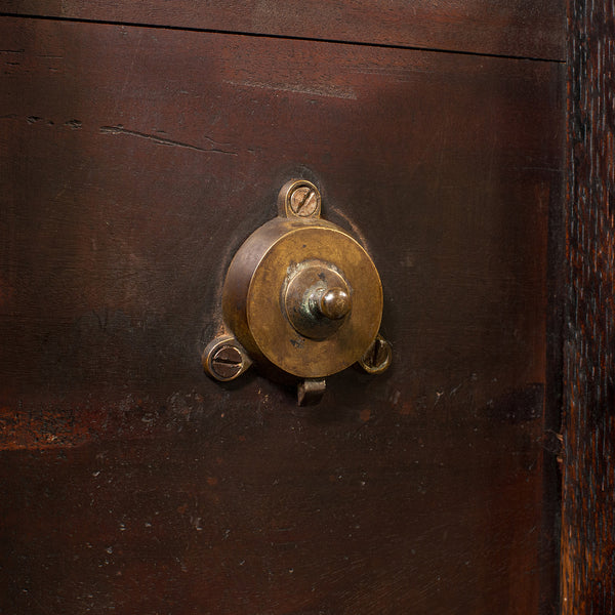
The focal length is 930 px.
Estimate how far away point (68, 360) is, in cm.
23.5
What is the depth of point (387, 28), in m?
0.254
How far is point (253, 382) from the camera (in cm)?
25.1
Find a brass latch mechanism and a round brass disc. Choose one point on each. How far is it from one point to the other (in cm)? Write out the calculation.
Brass latch mechanism: pixel (299, 300), depth ≈ 23.6 cm
Round brass disc: pixel (275, 306), depth ≈ 23.8 cm
Difference in the image plane ≈ 0.7 cm
Depth difference = 23.8 - 23.6 = 0.2 cm
Straight-line distance = sqrt(difference in the image plane^2 + depth difference^2) = sqrt(0.7^2 + 0.2^2) = 0.7 cm
